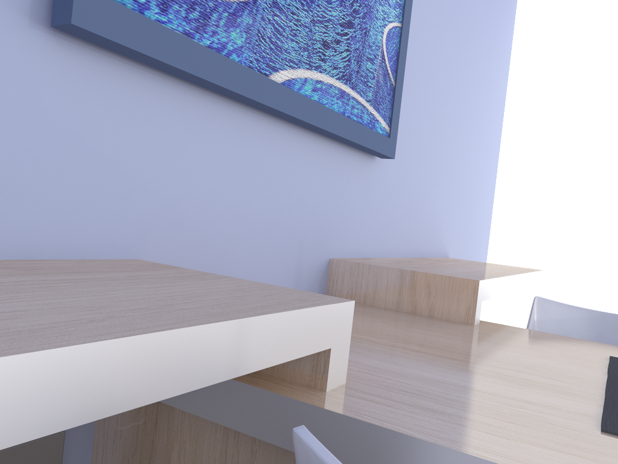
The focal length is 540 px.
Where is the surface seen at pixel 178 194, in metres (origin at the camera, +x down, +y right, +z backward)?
(-0.08, -0.27, -1.09)

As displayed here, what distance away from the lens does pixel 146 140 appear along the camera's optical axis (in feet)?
3.30

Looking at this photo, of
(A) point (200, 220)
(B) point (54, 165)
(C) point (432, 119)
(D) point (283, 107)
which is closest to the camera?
(B) point (54, 165)

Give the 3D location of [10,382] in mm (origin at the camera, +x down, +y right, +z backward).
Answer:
(98, -193, -347)

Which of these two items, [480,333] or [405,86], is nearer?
[480,333]

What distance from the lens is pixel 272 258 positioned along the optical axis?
4.60ft

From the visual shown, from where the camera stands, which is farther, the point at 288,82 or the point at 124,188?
the point at 288,82

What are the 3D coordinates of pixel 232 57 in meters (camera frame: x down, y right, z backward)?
(-0.35, -0.16, -1.08)

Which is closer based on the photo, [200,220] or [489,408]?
[489,408]

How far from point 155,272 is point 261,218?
52cm

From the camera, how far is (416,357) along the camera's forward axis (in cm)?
99

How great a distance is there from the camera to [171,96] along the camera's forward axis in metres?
1.04

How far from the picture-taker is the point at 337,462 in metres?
0.37

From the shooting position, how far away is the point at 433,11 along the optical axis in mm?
2213

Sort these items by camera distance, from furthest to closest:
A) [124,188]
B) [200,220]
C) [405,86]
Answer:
[405,86] → [200,220] → [124,188]

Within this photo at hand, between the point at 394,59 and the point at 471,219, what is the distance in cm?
157

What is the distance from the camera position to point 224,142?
119 cm

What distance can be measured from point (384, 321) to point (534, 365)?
0.40 m

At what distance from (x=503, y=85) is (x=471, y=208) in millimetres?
926

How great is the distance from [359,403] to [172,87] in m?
0.70

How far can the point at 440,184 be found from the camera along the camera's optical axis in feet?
8.31

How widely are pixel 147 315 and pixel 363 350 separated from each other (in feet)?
1.87

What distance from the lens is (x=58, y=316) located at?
0.47m
